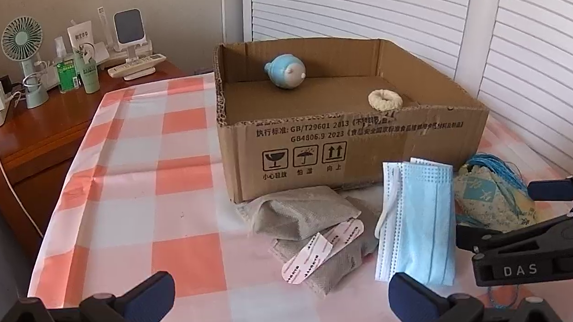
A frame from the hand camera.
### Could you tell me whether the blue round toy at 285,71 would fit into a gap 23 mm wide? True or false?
False

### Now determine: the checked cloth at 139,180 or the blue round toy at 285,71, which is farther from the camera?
The blue round toy

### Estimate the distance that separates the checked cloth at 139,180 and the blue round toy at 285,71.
22.7 cm

